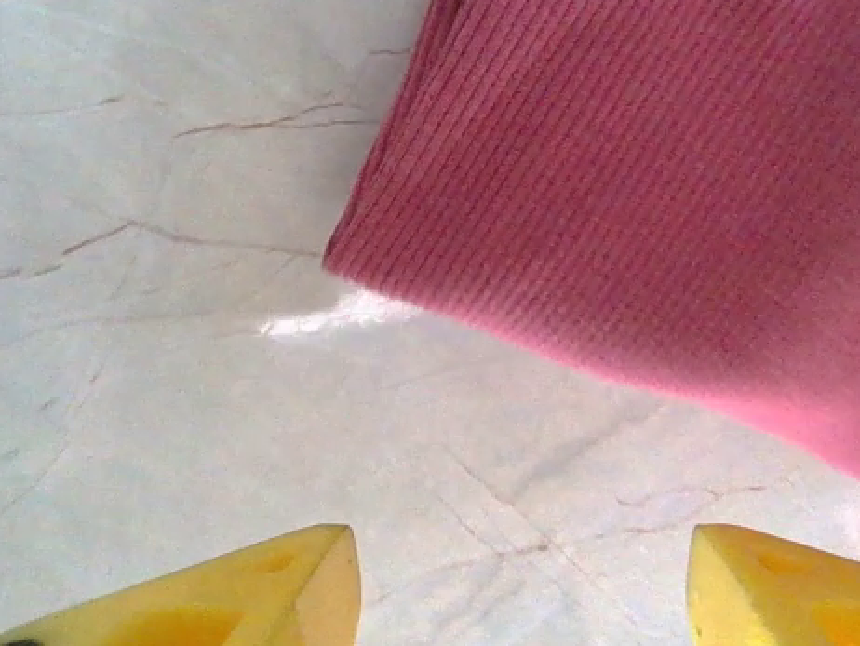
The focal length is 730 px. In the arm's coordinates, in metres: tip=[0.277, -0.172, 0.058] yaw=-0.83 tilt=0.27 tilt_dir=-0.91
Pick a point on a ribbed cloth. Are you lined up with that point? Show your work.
Ribbed cloth: pixel (754, 131)
Going straight down, the gripper lands at: (456, 380)
Gap right in the image ≈ 0.048 m
Gap up in the image ≈ 0.043 m
Image right, in the arm's axes = (cos(yaw), sin(yaw)) = (cos(-0.83), sin(-0.83)) = (0.675, -0.738)
Image up, in the arm's axes = (-sin(yaw), cos(yaw)) = (0.738, 0.675)
Move = gap right × image right + gap up × image up = 0.048 × (0.675, -0.738) + 0.043 × (0.738, 0.675) = (0.064, -0.006) m
Target = tip + move = (0.277, -0.172) + (0.064, -0.006) = (0.341, -0.178) m
Distance to move = √(0.064² + (-0.006)²) = 0.064 m
Lined up (within 0.02 m)? 0.064 ≥ 0.02, so no
